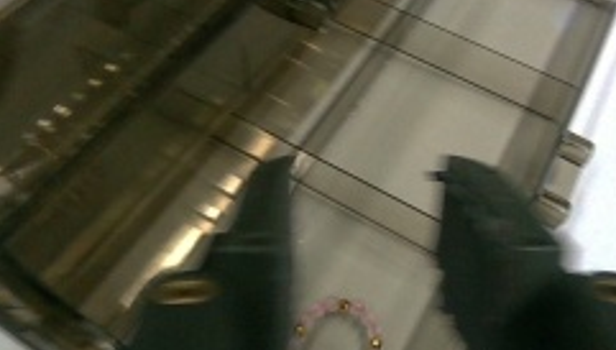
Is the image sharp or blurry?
Blurry, with motion blur
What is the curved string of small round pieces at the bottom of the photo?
It looks like a pink beaded bracelet with a few gold beads.
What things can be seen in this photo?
Two dark gripper fingers, a beaded bracelet, a clear plastic container
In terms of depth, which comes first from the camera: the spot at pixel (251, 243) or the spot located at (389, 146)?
the spot at pixel (251, 243)
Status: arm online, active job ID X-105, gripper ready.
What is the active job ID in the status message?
The active job ID is X-105.
